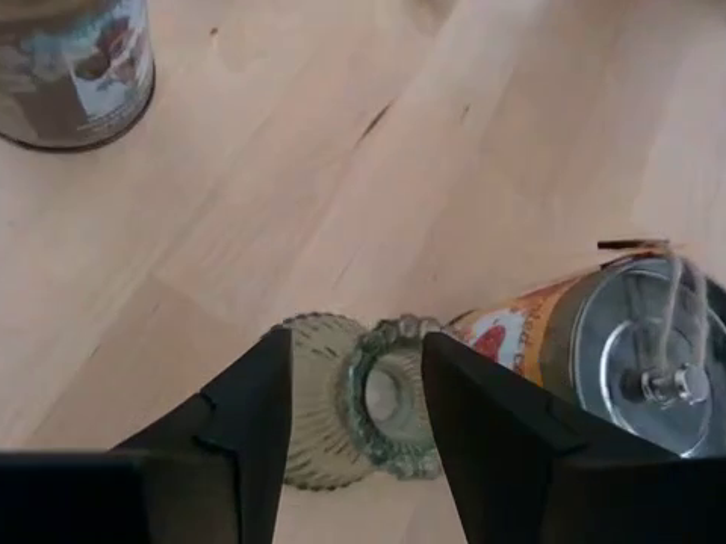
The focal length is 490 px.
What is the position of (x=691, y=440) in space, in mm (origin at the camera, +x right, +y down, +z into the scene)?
(89, 46, 142)

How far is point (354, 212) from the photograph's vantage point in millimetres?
226

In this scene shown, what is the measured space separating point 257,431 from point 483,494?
3.8cm

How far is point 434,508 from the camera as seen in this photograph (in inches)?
7.99

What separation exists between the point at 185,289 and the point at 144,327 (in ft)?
0.070

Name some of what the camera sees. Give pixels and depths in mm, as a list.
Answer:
- orange-labelled open can [620, 355]: 140 mm

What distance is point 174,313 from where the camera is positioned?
0.187m

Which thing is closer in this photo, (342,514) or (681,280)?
(681,280)

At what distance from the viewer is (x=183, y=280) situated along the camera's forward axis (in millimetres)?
192

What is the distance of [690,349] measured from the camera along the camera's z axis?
0.148 metres

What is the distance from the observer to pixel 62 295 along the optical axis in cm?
17.5

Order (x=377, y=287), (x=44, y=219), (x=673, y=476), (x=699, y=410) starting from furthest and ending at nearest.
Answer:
(x=377, y=287)
(x=44, y=219)
(x=699, y=410)
(x=673, y=476)

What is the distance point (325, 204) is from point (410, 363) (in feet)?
0.264

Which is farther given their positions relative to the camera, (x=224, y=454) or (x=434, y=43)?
(x=434, y=43)

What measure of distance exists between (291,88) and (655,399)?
190mm

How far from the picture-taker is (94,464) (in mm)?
33

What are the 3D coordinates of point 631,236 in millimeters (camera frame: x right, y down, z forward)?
(143, -19, 279)

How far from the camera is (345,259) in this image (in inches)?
8.59
